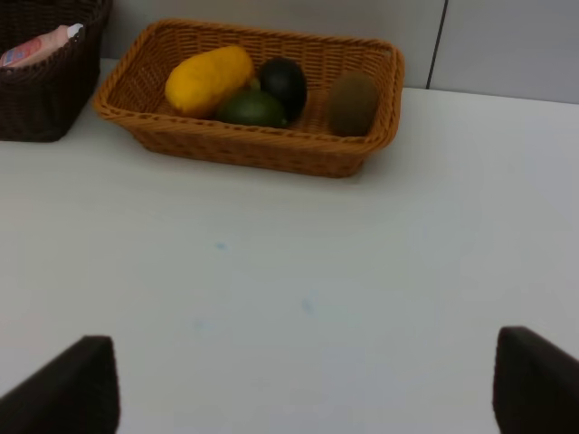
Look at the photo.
Query: In the real world, how long is the orange-tan basket? Tell me briefly.
Result: Roughly 0.30 m.
Query: What's the range from the camera to the orange-tan basket? Tell me briefly.
Result: Depth: 0.53 m.
